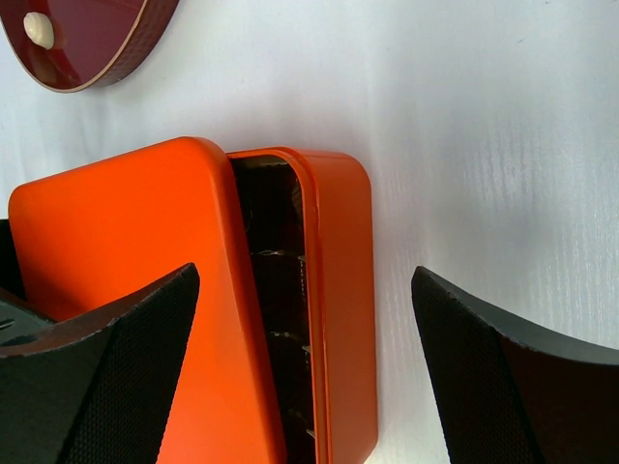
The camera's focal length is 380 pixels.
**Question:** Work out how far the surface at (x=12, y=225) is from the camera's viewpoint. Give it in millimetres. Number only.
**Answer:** 255

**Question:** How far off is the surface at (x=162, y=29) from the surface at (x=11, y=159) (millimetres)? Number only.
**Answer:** 330

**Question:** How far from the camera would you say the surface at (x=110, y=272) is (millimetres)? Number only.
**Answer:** 206

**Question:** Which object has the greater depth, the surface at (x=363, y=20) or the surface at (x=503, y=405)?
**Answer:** surface at (x=363, y=20)

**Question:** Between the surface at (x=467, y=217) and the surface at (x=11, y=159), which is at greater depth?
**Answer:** surface at (x=11, y=159)

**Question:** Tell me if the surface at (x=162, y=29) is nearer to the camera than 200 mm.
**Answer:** no

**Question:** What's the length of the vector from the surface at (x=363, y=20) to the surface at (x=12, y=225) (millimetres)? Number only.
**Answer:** 260

